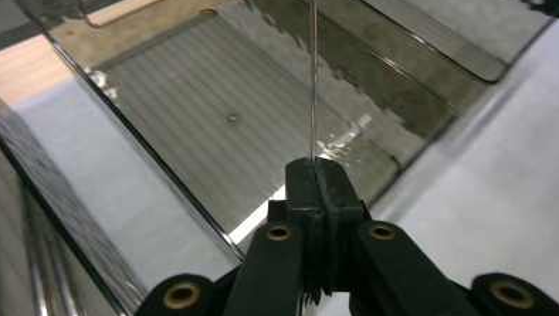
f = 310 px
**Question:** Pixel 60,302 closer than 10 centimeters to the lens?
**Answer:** no

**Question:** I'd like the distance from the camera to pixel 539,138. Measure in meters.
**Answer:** approximately 0.274 meters

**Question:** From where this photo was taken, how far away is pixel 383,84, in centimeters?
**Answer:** approximately 21.8 centimeters

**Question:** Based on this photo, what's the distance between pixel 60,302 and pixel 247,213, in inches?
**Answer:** approximately 4.9 inches

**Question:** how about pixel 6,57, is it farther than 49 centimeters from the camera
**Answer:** no

